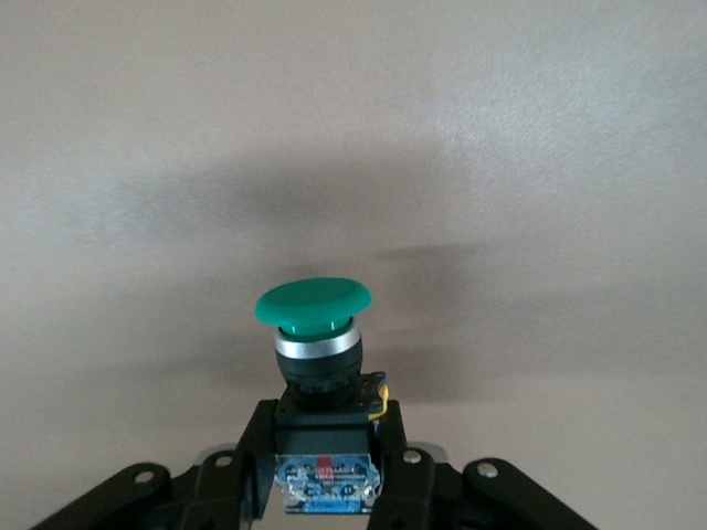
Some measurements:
Is the button seen at (315,332) at a shallower depth than pixel (533,457)? Yes or no? -> yes
Estimate the camera's range to pixel (256,112). Measure in meters. Roughly is fine. Use a full sentence. -> In camera coordinates, pixel (256,112) has a depth of 0.18 m.
Compute the norm of the vector from the button seen at (315,332) to pixel (594,354). Measure in meters. Roughly is fine. Use a full sentence. -> Between the button seen at (315,332) and pixel (594,354), the distance is 0.13 m.
Tell me if pixel (253,430) is farther away than pixel (548,419). Yes or no? -> no
How far does pixel (256,112) sit from pixel (548,419) in meters? Roughly is fine. Use a full sentence. -> The vector from pixel (548,419) to pixel (256,112) has a length of 0.19 m.
What's the camera depth reading for pixel (515,179) in meters? Roughly is fine. Use a full sentence. -> The camera sees pixel (515,179) at a depth of 0.17 m.
